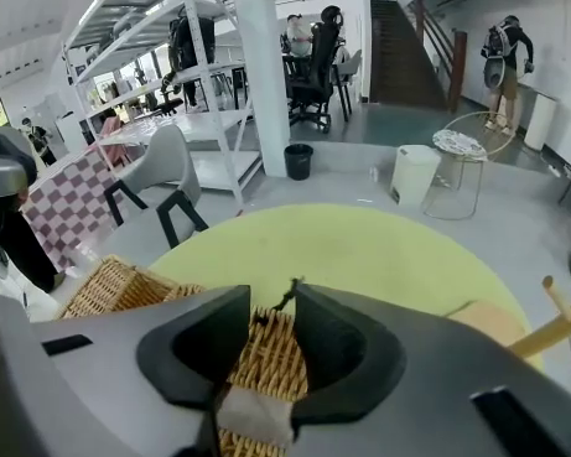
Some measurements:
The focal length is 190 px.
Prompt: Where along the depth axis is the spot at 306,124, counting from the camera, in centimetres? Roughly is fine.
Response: Approximately 183 centimetres.

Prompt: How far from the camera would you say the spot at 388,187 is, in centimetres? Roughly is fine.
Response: Approximately 146 centimetres.

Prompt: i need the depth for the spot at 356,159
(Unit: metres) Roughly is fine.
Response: Approximately 1.54 metres.

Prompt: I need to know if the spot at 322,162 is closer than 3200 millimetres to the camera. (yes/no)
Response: Yes.

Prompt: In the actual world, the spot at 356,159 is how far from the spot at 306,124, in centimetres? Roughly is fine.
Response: Approximately 72 centimetres.

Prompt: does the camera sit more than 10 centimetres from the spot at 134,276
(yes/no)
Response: Yes.

